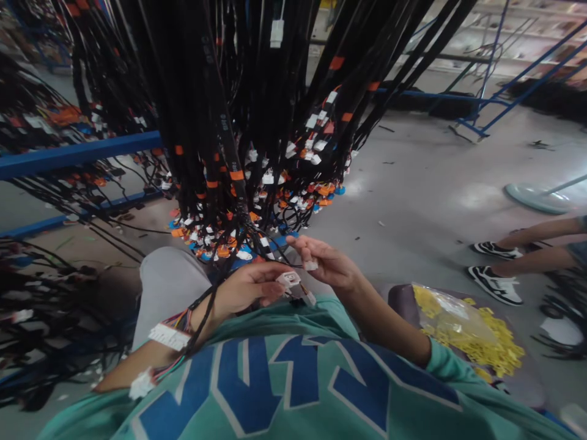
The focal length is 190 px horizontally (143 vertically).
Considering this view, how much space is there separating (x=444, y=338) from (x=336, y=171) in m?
0.610

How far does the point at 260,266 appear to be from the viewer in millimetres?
240

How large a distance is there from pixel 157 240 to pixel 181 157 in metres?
0.934

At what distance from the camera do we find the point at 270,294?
0.725 ft

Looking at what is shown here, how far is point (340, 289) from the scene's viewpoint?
30.0 cm

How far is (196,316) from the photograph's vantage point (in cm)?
22.4

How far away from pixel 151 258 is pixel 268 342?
0.410 metres

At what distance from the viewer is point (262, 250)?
344 mm

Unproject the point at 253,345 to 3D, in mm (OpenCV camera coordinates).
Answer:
(-39, 160, 180)

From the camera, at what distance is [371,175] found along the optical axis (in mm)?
1812

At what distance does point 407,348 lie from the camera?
10.54 inches

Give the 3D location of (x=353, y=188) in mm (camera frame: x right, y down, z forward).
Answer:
(466, -338, 1691)

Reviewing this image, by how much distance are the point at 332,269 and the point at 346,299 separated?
6.2 centimetres

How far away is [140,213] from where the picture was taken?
3.151 ft

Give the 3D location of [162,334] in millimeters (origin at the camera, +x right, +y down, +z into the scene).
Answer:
(-145, 170, 189)

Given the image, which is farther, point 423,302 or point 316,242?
point 423,302

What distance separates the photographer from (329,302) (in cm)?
41.6

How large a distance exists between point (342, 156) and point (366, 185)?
1.289 meters

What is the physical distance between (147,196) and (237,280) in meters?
0.916
